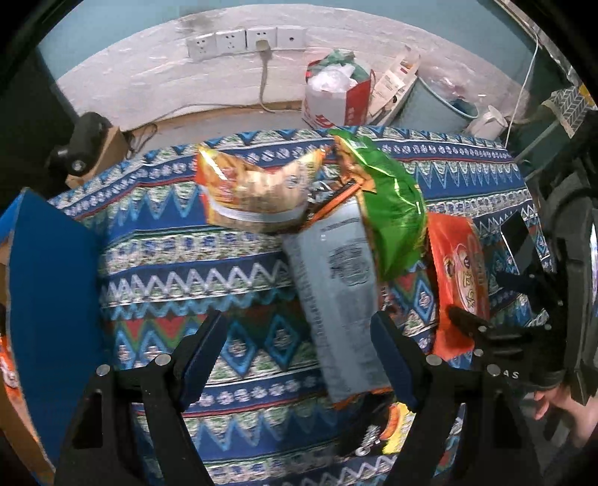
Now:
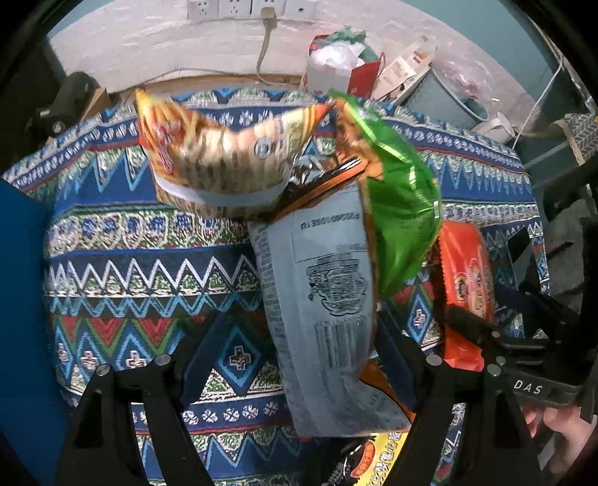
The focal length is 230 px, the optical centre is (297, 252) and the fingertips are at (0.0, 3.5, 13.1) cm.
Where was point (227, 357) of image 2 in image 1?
[272, 340]
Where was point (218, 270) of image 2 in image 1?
[261, 272]
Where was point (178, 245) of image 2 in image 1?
[229, 256]
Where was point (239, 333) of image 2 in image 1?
[280, 319]
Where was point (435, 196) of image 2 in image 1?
[416, 198]
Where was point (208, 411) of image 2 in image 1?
[257, 388]
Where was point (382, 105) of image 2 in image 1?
[372, 129]
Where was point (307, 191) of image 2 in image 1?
[322, 207]
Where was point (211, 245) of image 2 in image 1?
[254, 254]
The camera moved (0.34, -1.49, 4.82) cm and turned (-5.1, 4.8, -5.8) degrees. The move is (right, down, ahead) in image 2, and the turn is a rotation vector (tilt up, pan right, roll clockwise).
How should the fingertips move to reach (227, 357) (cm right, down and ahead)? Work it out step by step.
Match in image 1: (272, 340)
Lens distortion: too large to triangulate
Depth by eye ≈ 13.0 cm
Right of the camera ≈ -4.4 cm
Down from the camera ≈ 6.7 cm
Offset = (right, down, depth) − fingertips = (-4.4, 6.7, 13.0) − (0.0, 3.5, 13.1) = (-4.4, 3.2, -0.1) cm
If I closed now, would that point be between the fingertips? no
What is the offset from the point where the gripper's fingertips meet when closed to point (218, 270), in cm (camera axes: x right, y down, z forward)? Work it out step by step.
Match in image 1: (261, 272)
Lens distortion: small
Corrected for the turn = (261, 272) rotated by (5.1, -4.8, 5.8) degrees = (240, 247)
Parallax in y = 247 − 270 = -23 px
Pixels from centre = 247 − 252 = -5 px
Depth = (focal length × move down − pixels from centre × move ahead) / parallax = (230 × (-1.49) − (-5) × 4.82) / (-23) = (-342.7 − (-24.1)) / (-23) = -318.6 / (-23) = 13.9 cm
Right of the camera ≈ -5.0 cm
Down from the camera ≈ 1.2 cm
Offset = (right, down, depth) − fingertips = (-5.0, 1.2, 13.9) − (0.0, 3.5, 13.1) = (-5.0, -2.3, 0.8) cm
If I closed now, would that point be between the fingertips? no
